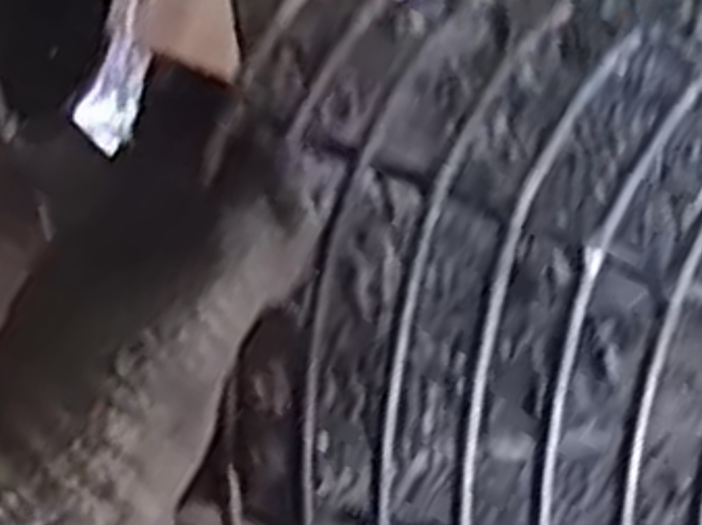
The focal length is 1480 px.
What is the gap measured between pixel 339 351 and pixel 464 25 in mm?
102

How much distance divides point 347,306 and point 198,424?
0.246ft

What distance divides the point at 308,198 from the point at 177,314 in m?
0.046

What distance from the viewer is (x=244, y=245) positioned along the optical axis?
1.202 ft

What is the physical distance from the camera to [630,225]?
43.9cm

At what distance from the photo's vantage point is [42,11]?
1.333 meters

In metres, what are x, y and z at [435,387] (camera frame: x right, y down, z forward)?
(0.024, 0.035, 0.425)

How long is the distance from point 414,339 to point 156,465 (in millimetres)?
96

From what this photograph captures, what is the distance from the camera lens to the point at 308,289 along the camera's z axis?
386 mm

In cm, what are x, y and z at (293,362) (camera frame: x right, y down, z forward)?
(-1.5, 2.6, 39.1)

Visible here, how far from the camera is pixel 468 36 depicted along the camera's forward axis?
438 mm

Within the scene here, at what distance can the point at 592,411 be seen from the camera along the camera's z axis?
0.427 m

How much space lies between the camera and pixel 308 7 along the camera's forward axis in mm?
437

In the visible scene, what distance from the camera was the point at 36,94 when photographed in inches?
53.37

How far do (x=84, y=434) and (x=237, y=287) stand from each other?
5.2 centimetres

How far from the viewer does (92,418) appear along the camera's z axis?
0.348 metres

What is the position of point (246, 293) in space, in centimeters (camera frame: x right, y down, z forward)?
(-2.6, 0.8, 36.6)

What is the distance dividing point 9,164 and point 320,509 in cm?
102.0
